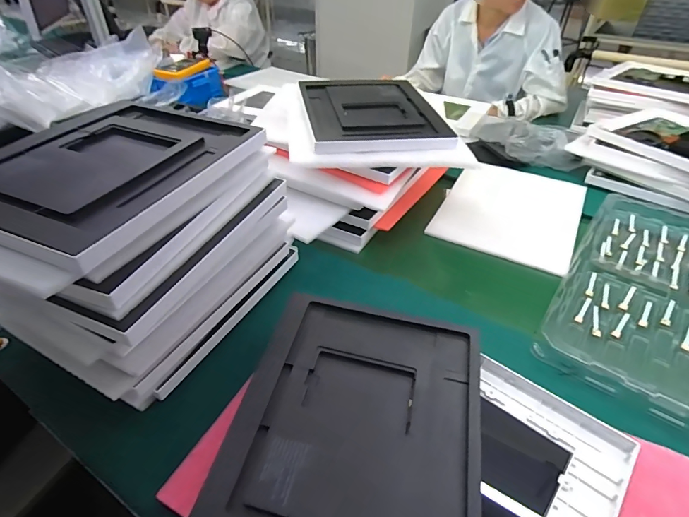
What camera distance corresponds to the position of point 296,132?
732 millimetres

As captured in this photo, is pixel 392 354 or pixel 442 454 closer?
pixel 442 454

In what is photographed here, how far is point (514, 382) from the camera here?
486mm

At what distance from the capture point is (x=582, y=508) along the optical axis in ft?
1.261

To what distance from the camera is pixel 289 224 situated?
2.074ft

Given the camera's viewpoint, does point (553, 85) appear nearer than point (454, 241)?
No

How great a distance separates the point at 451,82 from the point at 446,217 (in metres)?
0.812

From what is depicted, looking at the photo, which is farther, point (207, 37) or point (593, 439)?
point (207, 37)

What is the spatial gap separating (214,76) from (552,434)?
1285 millimetres

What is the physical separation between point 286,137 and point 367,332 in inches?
15.18

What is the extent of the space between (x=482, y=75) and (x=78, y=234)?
1352mm

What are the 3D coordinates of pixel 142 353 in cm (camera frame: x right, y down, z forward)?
(-22.5, 10.6, 44.5)

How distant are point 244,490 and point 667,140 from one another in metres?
1.049

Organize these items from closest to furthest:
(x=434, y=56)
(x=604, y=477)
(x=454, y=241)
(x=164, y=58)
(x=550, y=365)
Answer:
(x=604, y=477) < (x=550, y=365) < (x=454, y=241) < (x=164, y=58) < (x=434, y=56)

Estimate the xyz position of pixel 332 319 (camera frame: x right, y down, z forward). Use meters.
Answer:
(-0.017, 0.079, 0.529)

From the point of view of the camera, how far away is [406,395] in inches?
17.81

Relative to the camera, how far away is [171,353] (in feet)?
1.598

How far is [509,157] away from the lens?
0.980 meters

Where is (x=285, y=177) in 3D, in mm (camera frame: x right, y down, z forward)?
(-92, -124, 623)

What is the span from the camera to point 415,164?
0.714 metres

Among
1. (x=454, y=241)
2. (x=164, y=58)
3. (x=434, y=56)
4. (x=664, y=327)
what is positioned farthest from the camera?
(x=434, y=56)

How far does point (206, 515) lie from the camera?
0.354 meters

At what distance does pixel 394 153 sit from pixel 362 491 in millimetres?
510
